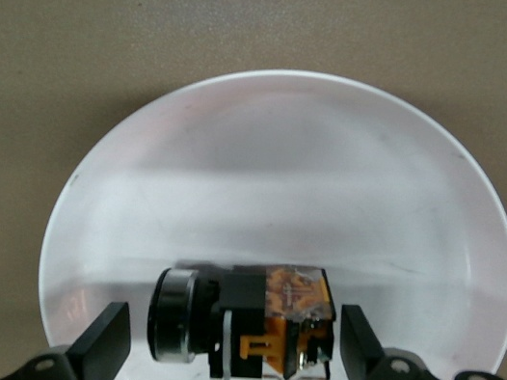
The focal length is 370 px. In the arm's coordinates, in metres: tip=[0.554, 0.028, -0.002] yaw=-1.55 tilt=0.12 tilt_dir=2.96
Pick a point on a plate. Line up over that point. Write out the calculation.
Plate: pixel (275, 167)
Where the gripper would land: (239, 314)
Offset right in the picture ~ 0.015 m
Offset up in the picture ~ 0.066 m
Picture right, in the arm's axes = (cos(yaw), sin(yaw)) = (cos(-1.55), sin(-1.55)) = (0.021, -1.000)
Picture up, in the arm's axes = (-sin(yaw), cos(yaw)) = (1.000, 0.021)
Move = offset right * picture right + offset up * picture up = 0.015 * (0.021, -1.000) + 0.066 * (1.000, 0.021) = (0.066, -0.014) m
New position = tip + move = (0.554, 0.028) + (0.066, -0.014) = (0.620, 0.014) m
Length of the move = sqrt(0.066**2 + (-0.014)**2) = 0.067 m
Already lined up (within 0.02 m)? 0.067 >= 0.02, so no
